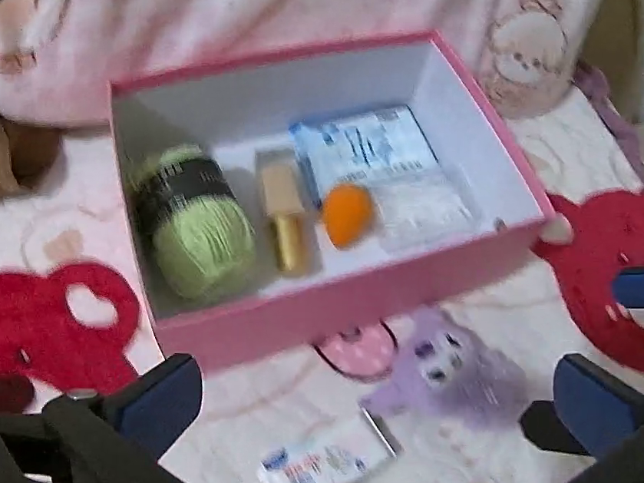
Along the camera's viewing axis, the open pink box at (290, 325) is 0.381 m out.
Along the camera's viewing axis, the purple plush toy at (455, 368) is 0.403 m out.
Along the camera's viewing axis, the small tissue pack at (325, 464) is 0.369 m out.
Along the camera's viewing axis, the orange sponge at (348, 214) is 0.465 m out.
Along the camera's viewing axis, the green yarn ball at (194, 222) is 0.386 m out.
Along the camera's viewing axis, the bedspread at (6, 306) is 0.387 m out.
